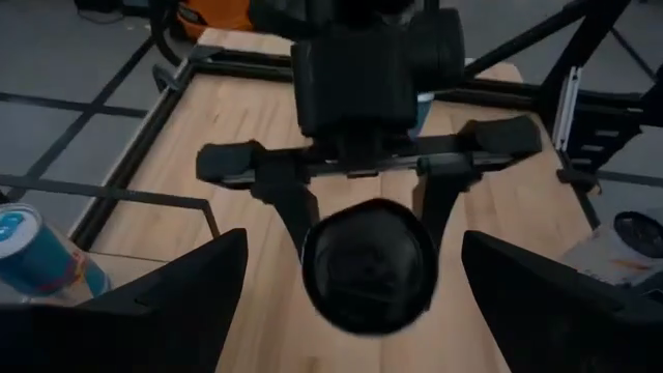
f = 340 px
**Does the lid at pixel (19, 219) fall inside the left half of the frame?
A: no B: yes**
B: yes

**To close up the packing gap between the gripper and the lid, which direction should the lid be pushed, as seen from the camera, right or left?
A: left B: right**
B: right

